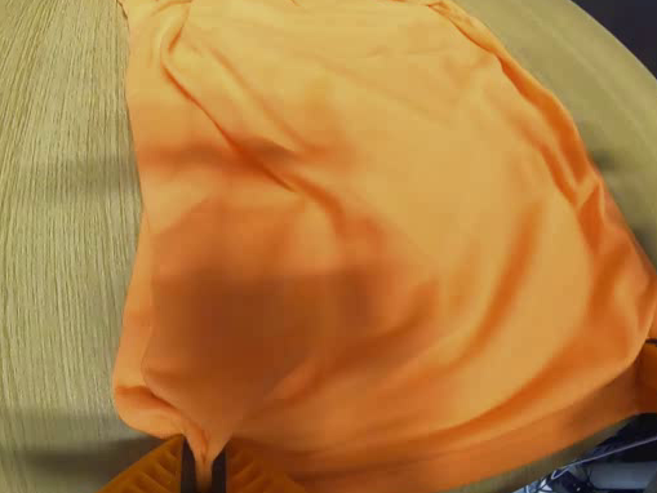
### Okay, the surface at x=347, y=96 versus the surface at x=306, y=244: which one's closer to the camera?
the surface at x=306, y=244

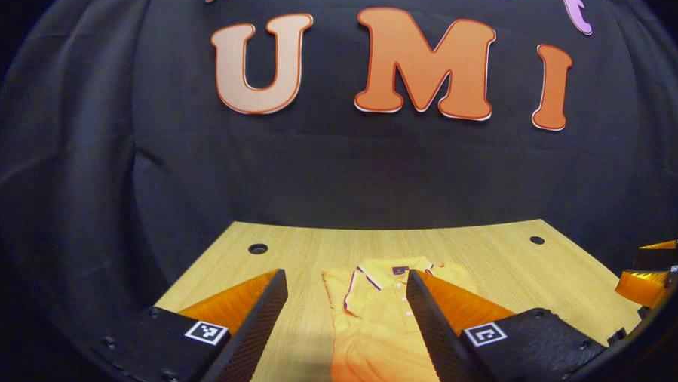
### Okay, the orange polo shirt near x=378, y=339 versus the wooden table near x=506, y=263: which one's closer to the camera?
the orange polo shirt

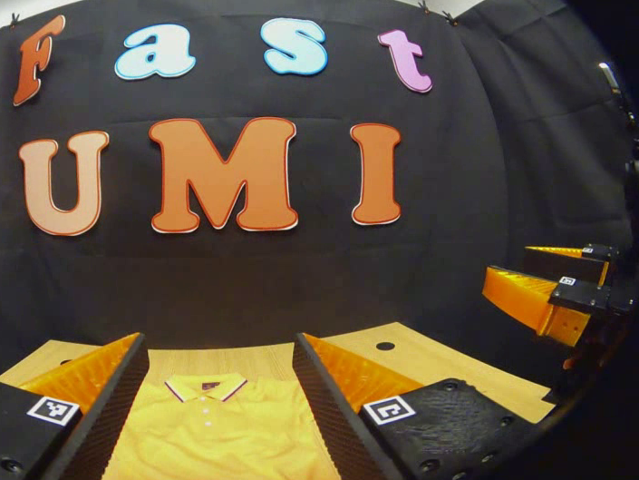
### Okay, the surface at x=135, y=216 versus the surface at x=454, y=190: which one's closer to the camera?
the surface at x=135, y=216

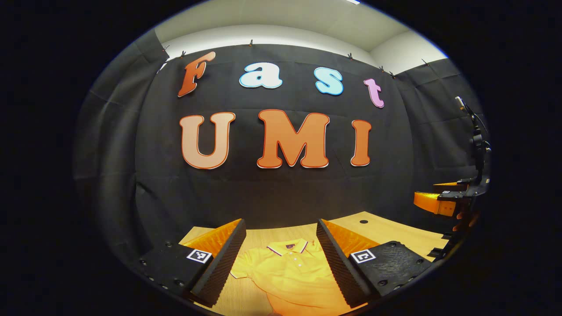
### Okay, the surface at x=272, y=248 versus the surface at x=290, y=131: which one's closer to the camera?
the surface at x=272, y=248

